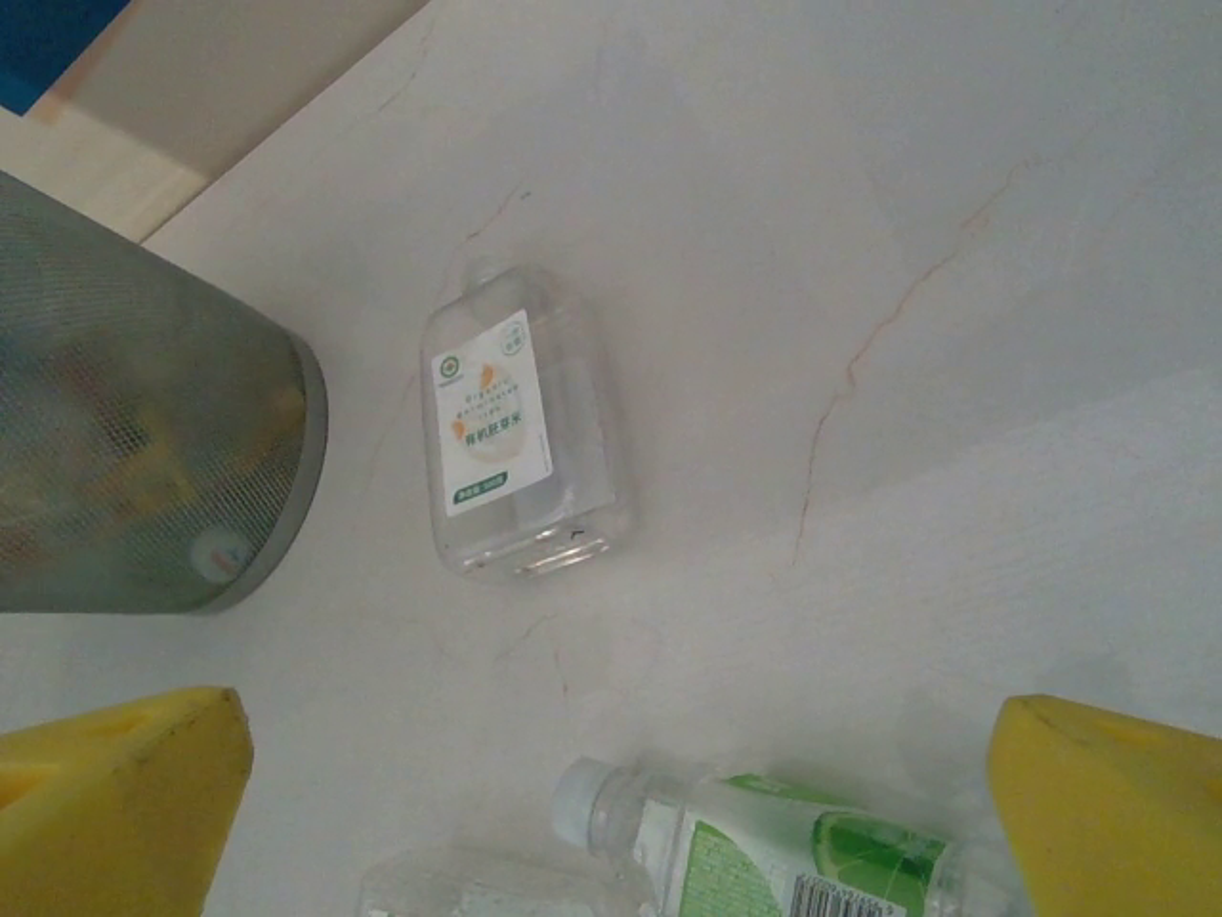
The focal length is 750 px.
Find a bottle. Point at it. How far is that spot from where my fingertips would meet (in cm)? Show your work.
Where the fingertips would meet: pixel (618, 726), depth: about 9.4 cm
Bottle: pixel (527, 501), depth: about 32.3 cm
Ahead = object depth - fingertip depth = 32.3 - 9.4 = 22.9 cm
Right of the fingertips: about -3.5 cm
Down from the fingertips: about -1.5 cm
Total distance = sqrt(ahead^2 + right^2 + down^2) = sqrt(22.9^2 + (-3.5)^2 + (-1.5)^2) = 23.2 cm
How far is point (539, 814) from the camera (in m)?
0.339
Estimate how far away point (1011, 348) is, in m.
0.287
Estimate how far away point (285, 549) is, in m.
0.482
